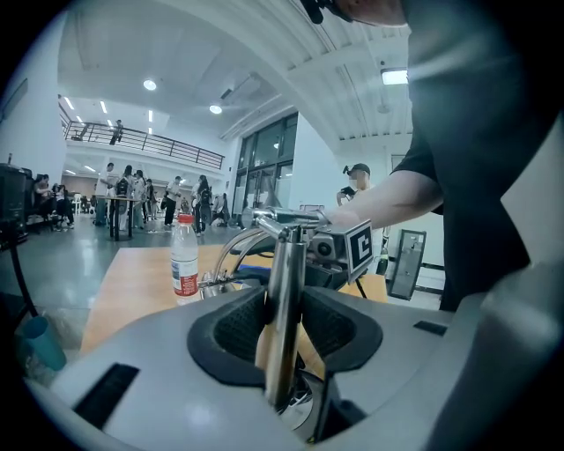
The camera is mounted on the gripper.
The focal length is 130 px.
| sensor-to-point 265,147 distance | 467 cm |
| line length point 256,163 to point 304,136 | 229 cm |
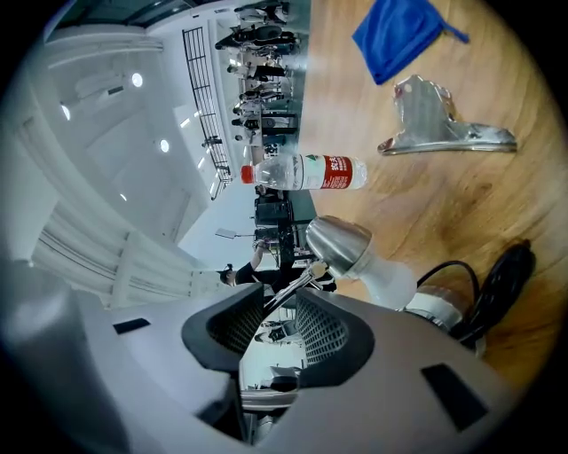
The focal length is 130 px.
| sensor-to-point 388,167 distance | 17 cm |
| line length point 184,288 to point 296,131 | 412 cm |
